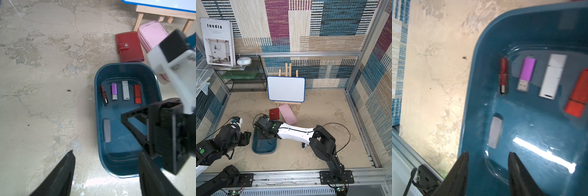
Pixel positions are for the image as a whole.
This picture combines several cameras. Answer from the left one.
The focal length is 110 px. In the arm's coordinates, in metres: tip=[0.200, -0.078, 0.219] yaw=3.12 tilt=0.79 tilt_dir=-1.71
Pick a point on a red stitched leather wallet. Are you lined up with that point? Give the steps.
Red stitched leather wallet: at (129, 46)
Spot straight below the gripper: (101, 143)
Error right in the image ≈ 0.089 m
Error up in the image ≈ 0.273 m
Image right, in the arm's axes = (cos(yaw), sin(yaw)) = (cos(3.12), sin(3.12)) = (-1.000, 0.022)
Image up, in the arm's axes = (-sin(yaw), cos(yaw)) = (-0.022, -1.000)
Move = error right * image right + error up * image up = 0.089 * (-1.000, 0.022) + 0.273 * (-0.022, -1.000) = (-0.095, -0.271) m
Target = tip + move = (0.200, -0.078) + (-0.095, -0.271) = (0.105, -0.349) m
Length of the move = sqrt((-0.095)^2 + (-0.271)^2) = 0.287 m
Lined up (within 0.02 m)? 0.287 >= 0.02, so no
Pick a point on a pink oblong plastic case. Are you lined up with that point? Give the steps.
Pink oblong plastic case: at (150, 34)
Spot straight below the gripper: (101, 143)
Error right in the image ≈ 0.161 m
Error up in the image ≈ 0.313 m
Image right, in the arm's axes = (cos(yaw), sin(yaw)) = (cos(3.12), sin(3.12)) = (-1.000, 0.022)
Image up, in the arm's axes = (-sin(yaw), cos(yaw)) = (-0.022, -1.000)
Move = error right * image right + error up * image up = 0.161 * (-1.000, 0.022) + 0.313 * (-0.022, -1.000) = (-0.168, -0.309) m
Target = tip + move = (0.200, -0.078) + (-0.168, -0.309) = (0.032, -0.387) m
Length of the move = sqrt((-0.168)^2 + (-0.309)^2) = 0.352 m
Lined up (within 0.02 m)? 0.352 >= 0.02, so no
